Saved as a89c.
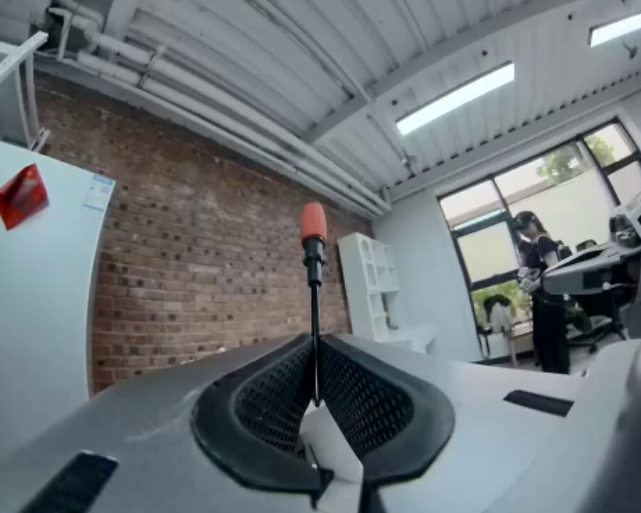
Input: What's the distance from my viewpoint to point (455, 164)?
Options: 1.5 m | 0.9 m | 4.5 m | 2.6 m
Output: 2.6 m
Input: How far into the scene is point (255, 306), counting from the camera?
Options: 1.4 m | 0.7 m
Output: 1.4 m
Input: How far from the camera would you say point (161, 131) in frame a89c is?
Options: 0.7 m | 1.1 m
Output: 1.1 m
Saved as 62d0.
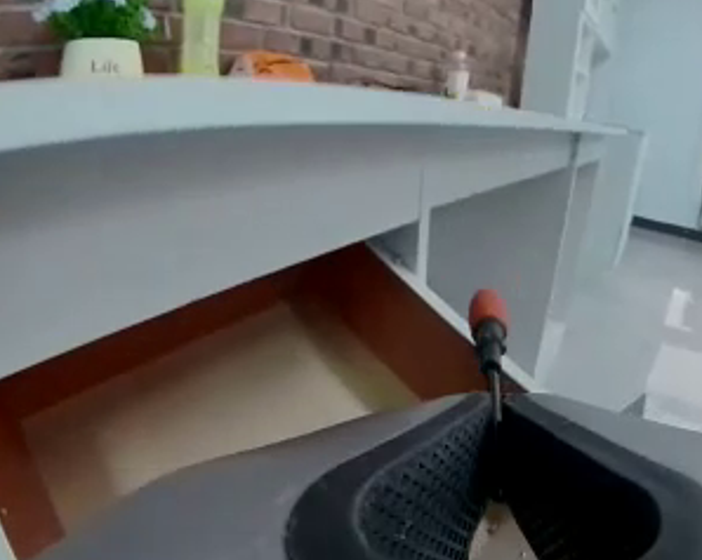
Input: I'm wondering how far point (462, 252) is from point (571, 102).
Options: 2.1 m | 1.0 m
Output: 1.0 m
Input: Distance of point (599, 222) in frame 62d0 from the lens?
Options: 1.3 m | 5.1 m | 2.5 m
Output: 1.3 m
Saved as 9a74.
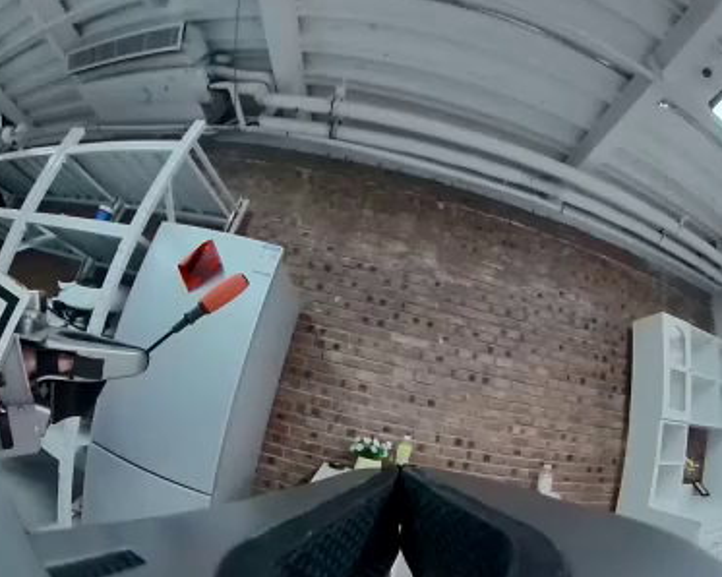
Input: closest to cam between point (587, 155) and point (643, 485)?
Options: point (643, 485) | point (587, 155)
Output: point (643, 485)
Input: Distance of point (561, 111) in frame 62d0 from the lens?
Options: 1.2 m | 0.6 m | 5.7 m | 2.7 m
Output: 1.2 m
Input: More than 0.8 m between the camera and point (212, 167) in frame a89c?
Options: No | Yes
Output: Yes
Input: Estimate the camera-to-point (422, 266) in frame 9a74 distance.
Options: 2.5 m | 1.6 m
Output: 1.6 m
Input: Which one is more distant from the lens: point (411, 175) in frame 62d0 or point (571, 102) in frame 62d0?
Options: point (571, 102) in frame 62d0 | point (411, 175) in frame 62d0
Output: point (571, 102) in frame 62d0
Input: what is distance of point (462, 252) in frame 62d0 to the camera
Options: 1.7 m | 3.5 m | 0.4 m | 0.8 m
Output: 0.8 m
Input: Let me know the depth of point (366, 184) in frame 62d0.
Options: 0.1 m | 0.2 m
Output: 0.2 m
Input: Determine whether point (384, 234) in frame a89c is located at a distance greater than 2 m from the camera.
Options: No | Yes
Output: Yes
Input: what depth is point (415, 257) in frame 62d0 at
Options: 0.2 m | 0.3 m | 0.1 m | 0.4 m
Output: 0.3 m
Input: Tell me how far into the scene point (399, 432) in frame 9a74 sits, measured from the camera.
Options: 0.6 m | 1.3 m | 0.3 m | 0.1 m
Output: 1.3 m
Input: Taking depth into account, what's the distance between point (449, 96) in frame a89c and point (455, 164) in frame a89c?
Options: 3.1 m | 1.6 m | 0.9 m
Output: 1.6 m
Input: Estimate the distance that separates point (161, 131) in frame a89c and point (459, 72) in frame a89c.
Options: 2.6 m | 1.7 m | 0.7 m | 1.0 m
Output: 2.6 m
